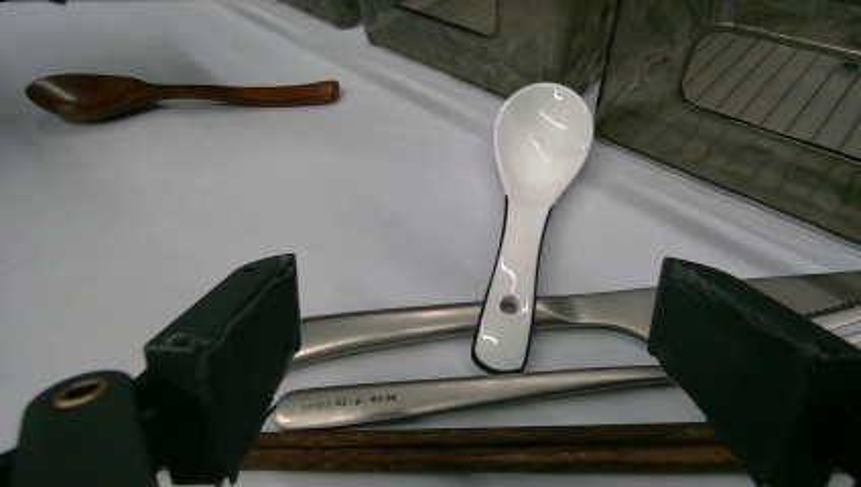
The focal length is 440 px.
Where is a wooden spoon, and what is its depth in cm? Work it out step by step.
Location: (82, 96)
Edges: (31, 97), (336, 97)
Size in pixels = 336 − 31 = 305 px
True size ≈ 17.6 cm
Distance = focal length × true size ÷ size in pixels = 440 × 17.6 ÷ 305 = 25.4 cm
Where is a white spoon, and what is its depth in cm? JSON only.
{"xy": [543, 134], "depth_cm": 19.2}
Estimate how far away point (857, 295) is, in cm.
14.3
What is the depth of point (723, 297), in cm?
7.3
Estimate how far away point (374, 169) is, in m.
0.206
